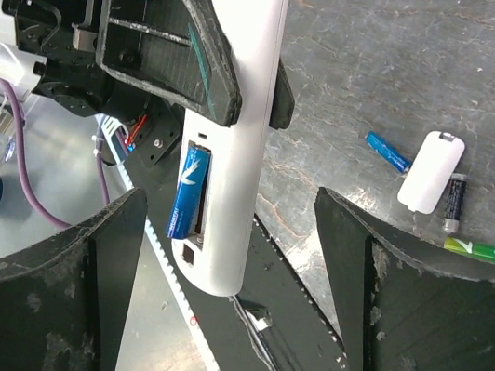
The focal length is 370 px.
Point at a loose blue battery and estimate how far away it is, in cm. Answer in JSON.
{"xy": [387, 152], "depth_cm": 28.9}
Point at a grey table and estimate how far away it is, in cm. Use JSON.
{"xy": [357, 11], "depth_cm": 34.4}
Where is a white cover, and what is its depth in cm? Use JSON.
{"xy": [432, 169], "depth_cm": 27.0}
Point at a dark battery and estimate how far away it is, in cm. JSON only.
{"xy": [455, 203], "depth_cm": 25.3}
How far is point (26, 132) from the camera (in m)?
0.696
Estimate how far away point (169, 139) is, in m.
0.437
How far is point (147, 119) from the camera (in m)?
0.470
